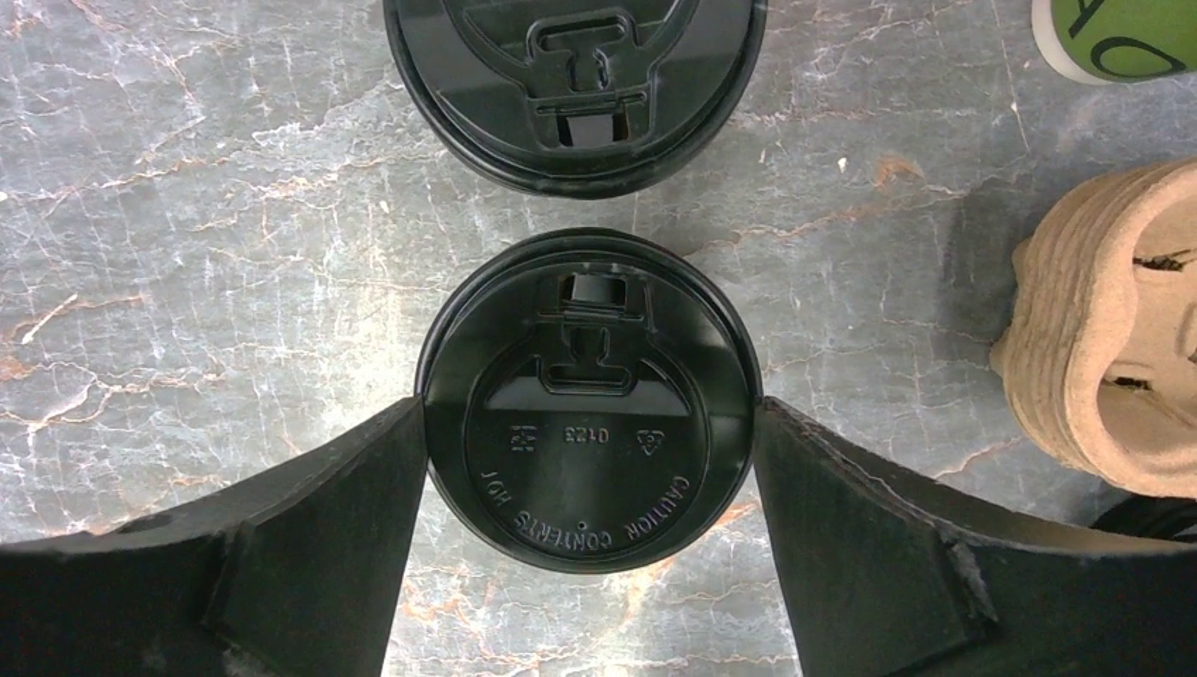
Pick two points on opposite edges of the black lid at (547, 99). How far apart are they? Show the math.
Physical size: about 7.5 cm
Edges: (414, 99), (738, 99)
Apparent size = 738 - 414 = 324 px
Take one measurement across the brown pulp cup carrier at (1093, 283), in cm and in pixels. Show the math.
Physical size: about 9.7 cm
Edges: (1093, 179), (1093, 471)
Apparent size = 471 - 179 = 292 px
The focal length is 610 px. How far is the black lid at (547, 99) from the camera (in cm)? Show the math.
Depth = focal length * physical size / apparent size = 610 * 7.5 / 324 = 14.1 cm
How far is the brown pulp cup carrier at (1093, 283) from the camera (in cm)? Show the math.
Depth = focal length * physical size / apparent size = 610 * 9.7 / 292 = 20.3 cm
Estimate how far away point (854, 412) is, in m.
0.268
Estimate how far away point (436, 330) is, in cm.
14.8
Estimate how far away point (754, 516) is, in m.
0.276
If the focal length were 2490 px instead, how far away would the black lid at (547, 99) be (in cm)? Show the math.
Depth = focal length * physical size / apparent size = 2490 * 7.5 / 324 = 57.6 cm
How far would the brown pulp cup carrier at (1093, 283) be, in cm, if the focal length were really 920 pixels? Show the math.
Depth = focal length * physical size / apparent size = 920 * 9.7 / 292 = 30.6 cm
